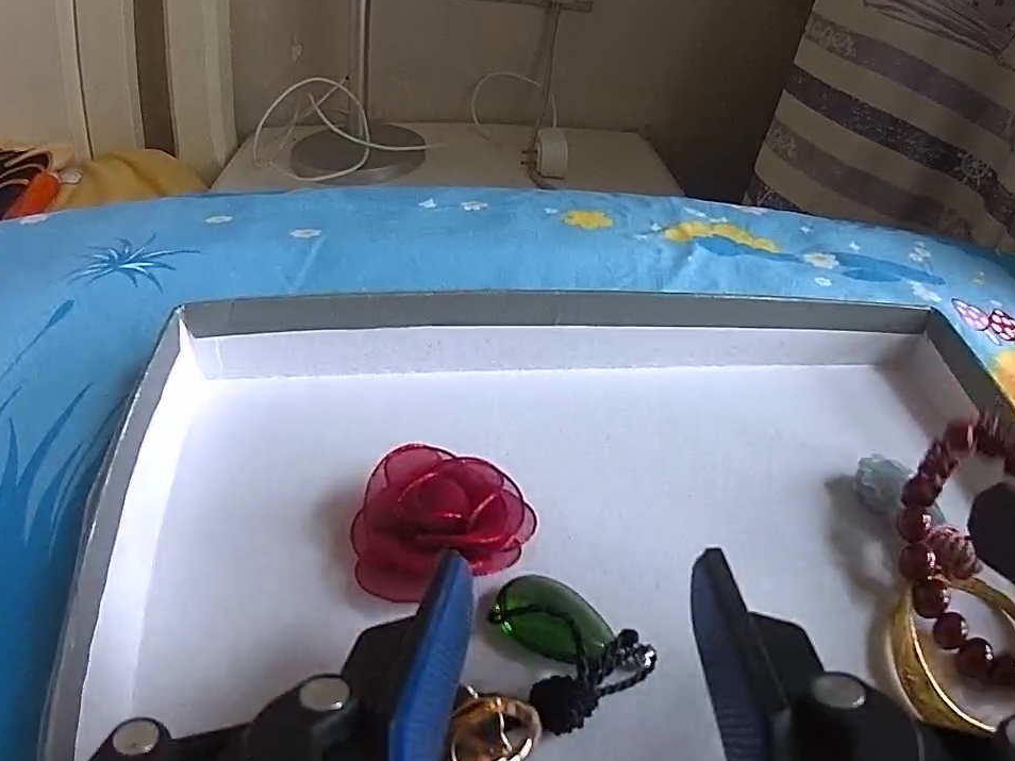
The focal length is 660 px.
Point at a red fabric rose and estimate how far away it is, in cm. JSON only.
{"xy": [439, 520], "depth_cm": 15.3}
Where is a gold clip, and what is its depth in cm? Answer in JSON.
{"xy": [487, 744], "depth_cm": 11.8}
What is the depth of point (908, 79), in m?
0.483
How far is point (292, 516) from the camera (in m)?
0.169
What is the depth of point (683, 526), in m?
0.190
